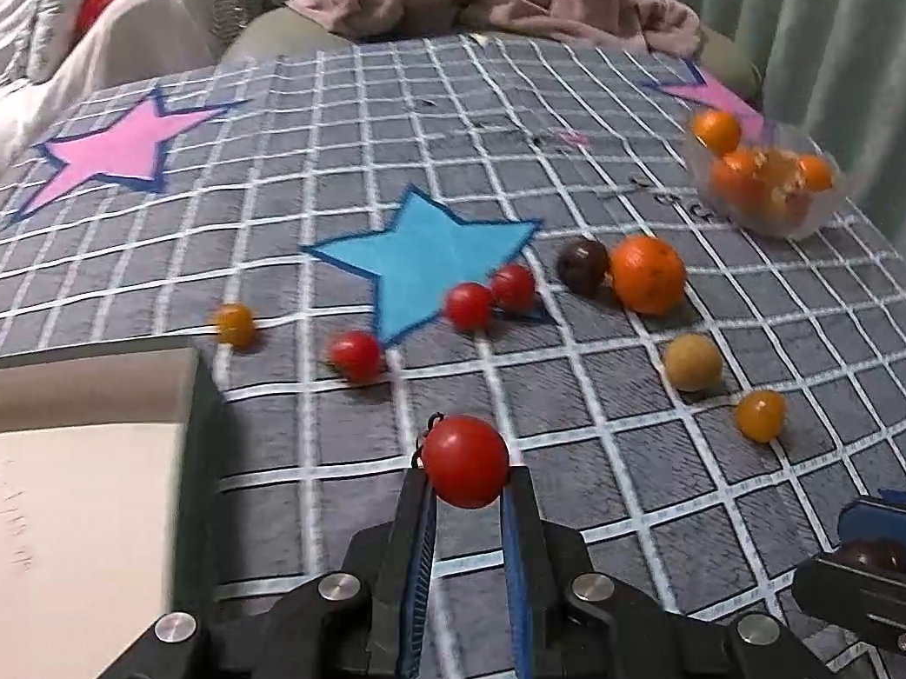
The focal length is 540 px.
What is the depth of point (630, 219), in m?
0.310
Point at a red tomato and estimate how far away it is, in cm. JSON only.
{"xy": [465, 458], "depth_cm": 11.2}
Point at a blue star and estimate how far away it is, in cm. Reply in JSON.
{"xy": [424, 261], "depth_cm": 27.4}
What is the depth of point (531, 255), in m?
0.283
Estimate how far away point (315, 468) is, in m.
0.192
